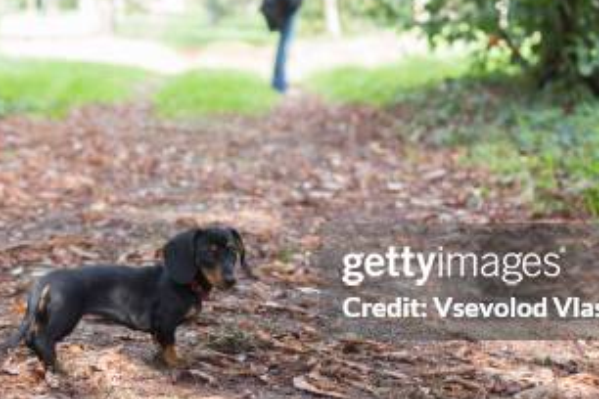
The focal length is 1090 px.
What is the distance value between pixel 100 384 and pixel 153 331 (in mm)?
293

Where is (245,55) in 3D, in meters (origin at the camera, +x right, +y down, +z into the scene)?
(-1.39, -3.72, 28.02)

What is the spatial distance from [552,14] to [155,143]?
13.7 feet

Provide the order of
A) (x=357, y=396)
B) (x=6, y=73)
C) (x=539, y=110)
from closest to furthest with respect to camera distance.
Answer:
(x=357, y=396)
(x=539, y=110)
(x=6, y=73)

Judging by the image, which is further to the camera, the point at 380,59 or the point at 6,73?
the point at 380,59

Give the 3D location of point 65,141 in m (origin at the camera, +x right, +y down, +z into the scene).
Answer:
(-2.46, -0.60, 11.31)

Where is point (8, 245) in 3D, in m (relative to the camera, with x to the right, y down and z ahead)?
(-1.77, 0.28, 6.54)

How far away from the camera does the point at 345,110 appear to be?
13.7m

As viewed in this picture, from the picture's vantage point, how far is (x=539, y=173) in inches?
332

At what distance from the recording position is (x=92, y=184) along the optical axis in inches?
347

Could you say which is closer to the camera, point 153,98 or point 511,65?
point 511,65

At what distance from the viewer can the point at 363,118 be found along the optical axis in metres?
12.9

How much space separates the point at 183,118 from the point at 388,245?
703 cm

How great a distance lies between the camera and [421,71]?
16662 mm

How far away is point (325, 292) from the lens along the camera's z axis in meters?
5.75

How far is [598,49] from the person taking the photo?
10.5 m

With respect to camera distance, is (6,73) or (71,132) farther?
(6,73)

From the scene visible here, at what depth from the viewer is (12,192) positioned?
8.48 meters

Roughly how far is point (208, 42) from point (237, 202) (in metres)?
32.6

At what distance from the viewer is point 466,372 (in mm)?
4557

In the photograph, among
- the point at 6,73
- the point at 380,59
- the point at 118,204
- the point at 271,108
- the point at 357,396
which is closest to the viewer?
the point at 357,396

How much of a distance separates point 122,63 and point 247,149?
14.1 m

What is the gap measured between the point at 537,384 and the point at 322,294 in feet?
5.09
